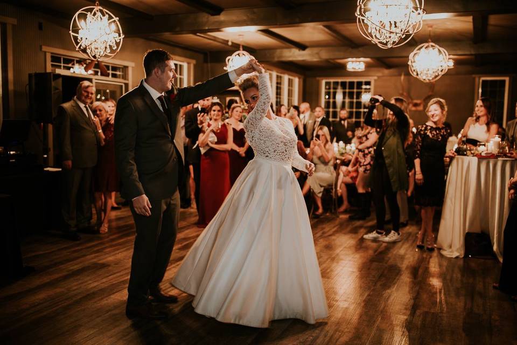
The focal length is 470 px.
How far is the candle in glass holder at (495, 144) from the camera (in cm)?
466.8
